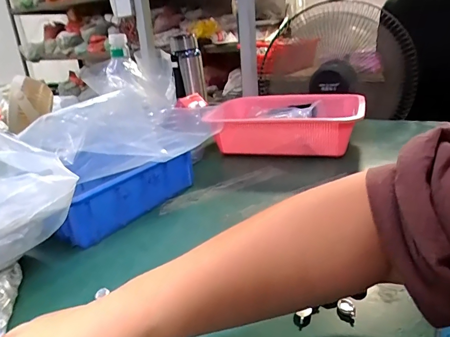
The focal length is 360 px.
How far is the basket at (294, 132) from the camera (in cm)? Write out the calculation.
Endpoints: (202, 118), (363, 118)
True size ≈ 32.6 cm
Size in the image = 363 − 202 = 161 px
Depth = focal length × true size ÷ size in the image = 360 × 32.6 ÷ 161 = 72.9 cm
